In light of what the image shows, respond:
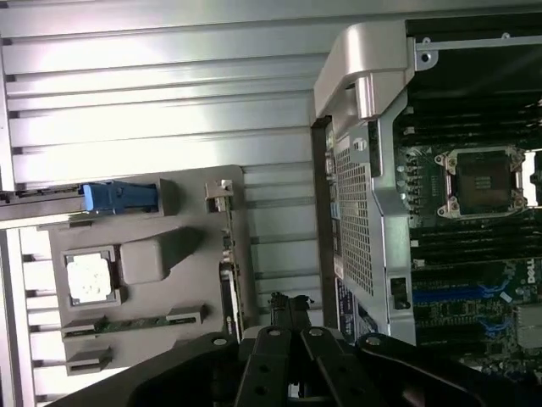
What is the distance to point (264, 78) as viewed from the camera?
0.368m

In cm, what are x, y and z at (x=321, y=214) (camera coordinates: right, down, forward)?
(5.4, 0.7, 35.5)

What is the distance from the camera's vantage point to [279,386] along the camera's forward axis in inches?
2.97

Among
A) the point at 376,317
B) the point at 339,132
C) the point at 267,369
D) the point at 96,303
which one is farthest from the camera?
the point at 96,303

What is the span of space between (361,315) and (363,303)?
9.2 centimetres

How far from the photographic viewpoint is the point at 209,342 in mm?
100

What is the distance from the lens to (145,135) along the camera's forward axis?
36.8 cm

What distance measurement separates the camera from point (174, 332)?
369 millimetres

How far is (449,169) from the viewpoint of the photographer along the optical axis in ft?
1.158

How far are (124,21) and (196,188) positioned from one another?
7.92 inches

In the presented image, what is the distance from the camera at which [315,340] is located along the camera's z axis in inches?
4.11

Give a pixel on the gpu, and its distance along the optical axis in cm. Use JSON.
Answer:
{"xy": [226, 264], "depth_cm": 30.1}

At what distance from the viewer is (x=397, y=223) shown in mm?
204

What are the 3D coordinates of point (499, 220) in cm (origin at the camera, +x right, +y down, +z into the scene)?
(24.7, 1.4, 35.7)

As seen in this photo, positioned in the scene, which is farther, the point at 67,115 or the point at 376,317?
the point at 67,115

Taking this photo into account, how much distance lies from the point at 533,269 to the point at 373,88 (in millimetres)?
307

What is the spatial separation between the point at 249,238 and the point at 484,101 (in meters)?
0.292
